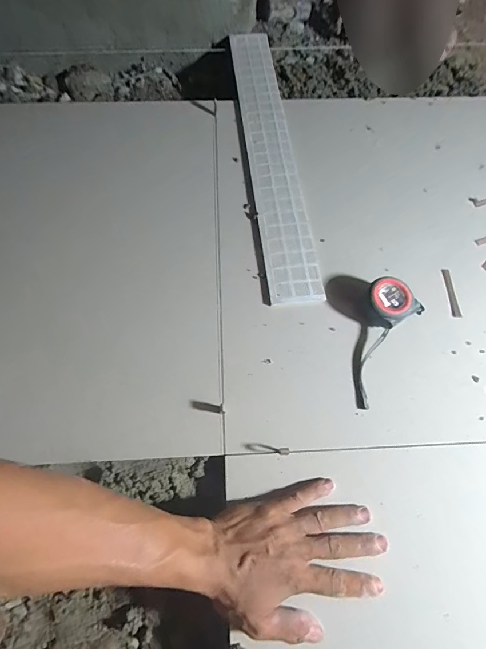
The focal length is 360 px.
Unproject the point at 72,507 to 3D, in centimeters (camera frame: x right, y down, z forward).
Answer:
(-12.3, 13.3, 26.0)

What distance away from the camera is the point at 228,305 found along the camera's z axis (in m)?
0.481

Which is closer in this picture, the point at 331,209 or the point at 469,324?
the point at 469,324

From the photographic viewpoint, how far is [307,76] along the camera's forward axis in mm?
705

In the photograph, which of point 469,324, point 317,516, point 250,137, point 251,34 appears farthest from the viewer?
point 251,34

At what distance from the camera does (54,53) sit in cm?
68.7

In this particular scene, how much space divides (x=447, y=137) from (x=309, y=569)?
653 millimetres

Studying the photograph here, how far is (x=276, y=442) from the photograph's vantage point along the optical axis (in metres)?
0.415

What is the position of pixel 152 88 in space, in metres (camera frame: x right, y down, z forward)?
(-0.184, -0.481, 0.733)

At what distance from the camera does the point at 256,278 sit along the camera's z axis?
494mm

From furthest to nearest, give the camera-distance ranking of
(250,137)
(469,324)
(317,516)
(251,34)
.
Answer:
(251,34)
(250,137)
(469,324)
(317,516)

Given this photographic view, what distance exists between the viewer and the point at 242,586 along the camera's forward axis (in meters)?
0.329

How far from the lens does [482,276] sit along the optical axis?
0.496m

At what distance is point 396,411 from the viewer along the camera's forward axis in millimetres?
429

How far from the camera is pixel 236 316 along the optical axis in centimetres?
47.5

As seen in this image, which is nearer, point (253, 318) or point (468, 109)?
point (253, 318)

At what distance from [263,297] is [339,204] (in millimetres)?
190

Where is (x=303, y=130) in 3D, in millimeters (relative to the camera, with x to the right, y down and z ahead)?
(100, -318, 588)

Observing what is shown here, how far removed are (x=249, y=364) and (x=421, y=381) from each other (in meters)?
0.212

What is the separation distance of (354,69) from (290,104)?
0.628 ft

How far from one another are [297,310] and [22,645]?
483 millimetres

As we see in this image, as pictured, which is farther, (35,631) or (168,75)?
(168,75)

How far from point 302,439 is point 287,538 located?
10.4 centimetres
